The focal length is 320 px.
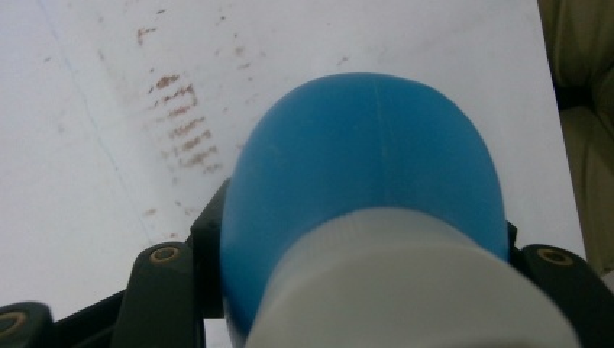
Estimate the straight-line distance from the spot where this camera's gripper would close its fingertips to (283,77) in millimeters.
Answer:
135

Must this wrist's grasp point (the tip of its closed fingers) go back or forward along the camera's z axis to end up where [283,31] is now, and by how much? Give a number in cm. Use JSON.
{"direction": "forward", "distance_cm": 10.4}

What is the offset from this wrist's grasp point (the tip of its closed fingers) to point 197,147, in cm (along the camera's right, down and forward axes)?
(-8.8, -2.7, 11.3)

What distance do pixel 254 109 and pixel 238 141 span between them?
0.03 metres

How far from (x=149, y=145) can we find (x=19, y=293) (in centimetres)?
16.8

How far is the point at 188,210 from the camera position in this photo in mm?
233

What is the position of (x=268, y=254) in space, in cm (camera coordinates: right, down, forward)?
(-1.0, 2.0, 8.0)

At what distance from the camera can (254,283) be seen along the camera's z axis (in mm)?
81

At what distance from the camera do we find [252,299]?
0.266ft

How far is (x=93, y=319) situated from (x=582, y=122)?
0.48m

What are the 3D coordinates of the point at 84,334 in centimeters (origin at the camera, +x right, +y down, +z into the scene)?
(-5.5, 3.9, 7.6)

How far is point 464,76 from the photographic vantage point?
22.0 centimetres

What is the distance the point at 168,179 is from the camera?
229 mm

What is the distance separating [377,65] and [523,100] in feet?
0.35

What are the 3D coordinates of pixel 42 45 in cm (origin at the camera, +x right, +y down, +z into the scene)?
(-18.8, -9.2, 22.1)

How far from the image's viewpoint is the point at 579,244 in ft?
0.77

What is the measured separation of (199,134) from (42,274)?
0.568 ft

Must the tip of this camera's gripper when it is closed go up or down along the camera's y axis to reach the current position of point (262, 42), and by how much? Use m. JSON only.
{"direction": "up", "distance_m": 0.099}

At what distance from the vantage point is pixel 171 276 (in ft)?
0.25

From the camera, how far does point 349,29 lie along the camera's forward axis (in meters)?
0.22

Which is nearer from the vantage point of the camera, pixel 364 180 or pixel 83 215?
pixel 364 180

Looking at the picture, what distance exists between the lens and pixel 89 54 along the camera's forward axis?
22.1cm

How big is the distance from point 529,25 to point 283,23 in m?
0.17

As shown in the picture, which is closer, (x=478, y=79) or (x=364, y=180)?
(x=364, y=180)

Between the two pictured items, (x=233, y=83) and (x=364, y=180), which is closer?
(x=364, y=180)
